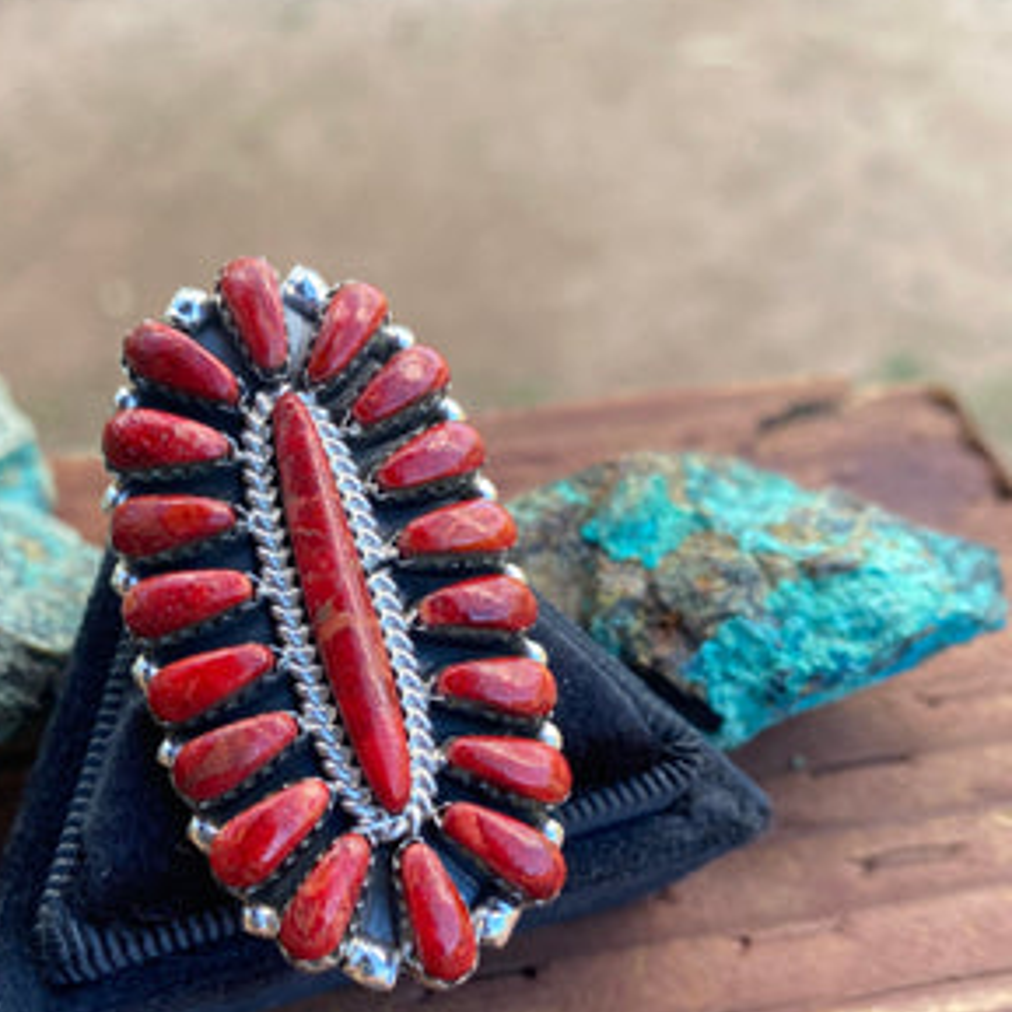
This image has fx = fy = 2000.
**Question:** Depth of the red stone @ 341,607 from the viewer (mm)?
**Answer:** 131

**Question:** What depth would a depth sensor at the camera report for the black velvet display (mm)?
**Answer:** 136

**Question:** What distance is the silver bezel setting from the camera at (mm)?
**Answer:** 132

